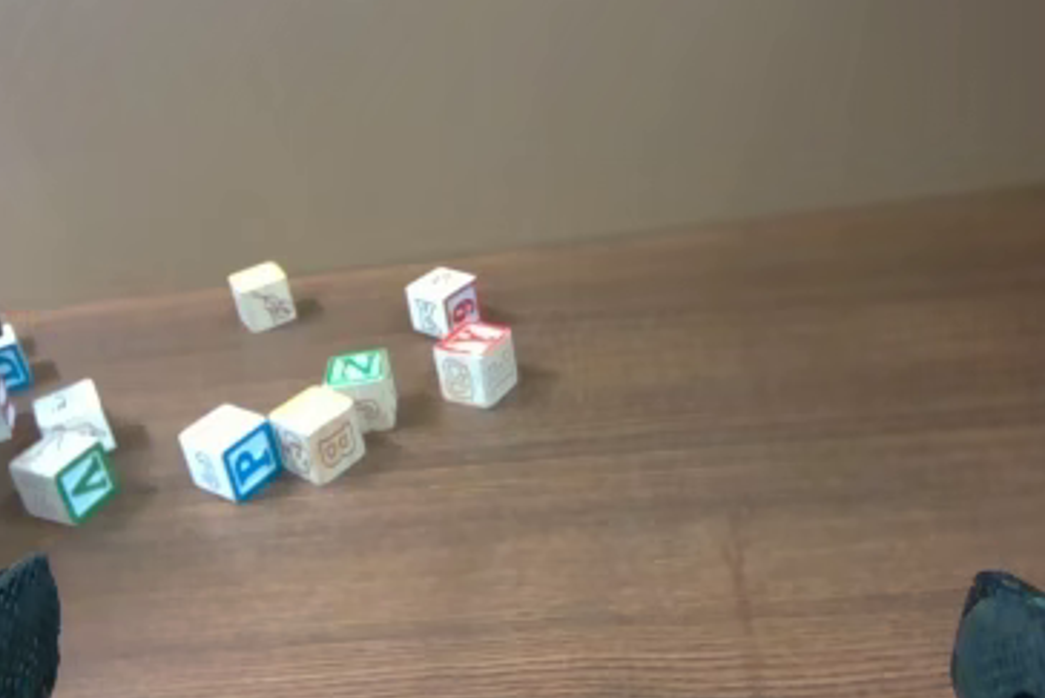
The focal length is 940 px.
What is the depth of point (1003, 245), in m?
0.546
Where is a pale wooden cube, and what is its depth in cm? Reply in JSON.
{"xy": [475, 351], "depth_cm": 46.2}
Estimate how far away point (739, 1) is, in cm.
56.8
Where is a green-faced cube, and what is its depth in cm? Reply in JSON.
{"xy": [360, 377], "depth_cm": 45.4}
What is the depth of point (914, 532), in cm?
34.9
